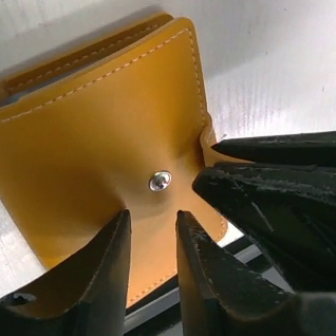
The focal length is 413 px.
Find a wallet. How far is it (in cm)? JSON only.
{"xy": [81, 133], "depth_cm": 12.5}
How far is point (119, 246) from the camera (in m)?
0.122
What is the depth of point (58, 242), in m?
0.145
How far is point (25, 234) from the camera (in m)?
0.140
